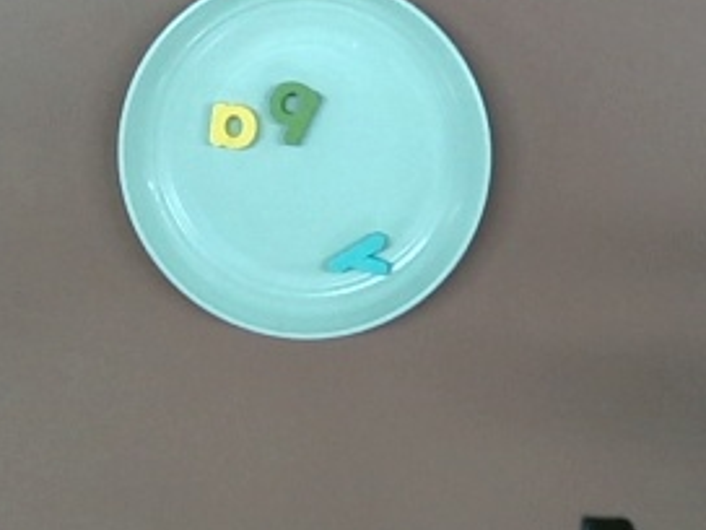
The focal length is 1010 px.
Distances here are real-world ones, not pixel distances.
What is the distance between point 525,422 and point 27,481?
30.0 centimetres

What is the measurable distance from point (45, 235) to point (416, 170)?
0.707ft

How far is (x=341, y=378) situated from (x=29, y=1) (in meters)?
0.275

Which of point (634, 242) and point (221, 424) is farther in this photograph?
point (221, 424)

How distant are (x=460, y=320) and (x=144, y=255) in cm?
18.5

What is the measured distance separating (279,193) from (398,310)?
0.302 ft

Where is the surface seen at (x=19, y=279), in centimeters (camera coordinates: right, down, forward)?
(-19.3, 0.8, 58.5)

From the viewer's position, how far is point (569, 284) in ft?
1.870

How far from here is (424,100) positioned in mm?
535

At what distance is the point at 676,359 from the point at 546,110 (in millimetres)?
163

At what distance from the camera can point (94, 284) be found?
0.583 m

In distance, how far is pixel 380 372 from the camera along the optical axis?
58.9cm

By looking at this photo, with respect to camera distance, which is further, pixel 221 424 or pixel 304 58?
pixel 221 424

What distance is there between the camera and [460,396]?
1.938 feet

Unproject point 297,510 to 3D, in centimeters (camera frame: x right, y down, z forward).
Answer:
(-3.3, 14.5, 61.5)

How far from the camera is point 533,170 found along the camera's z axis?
1.818 feet

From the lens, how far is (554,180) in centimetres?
55.5

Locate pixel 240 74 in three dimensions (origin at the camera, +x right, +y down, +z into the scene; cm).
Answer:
(-6.1, -10.4, 54.1)

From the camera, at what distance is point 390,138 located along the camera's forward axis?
54.6cm

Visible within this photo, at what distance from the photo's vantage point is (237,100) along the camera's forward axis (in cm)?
54.6
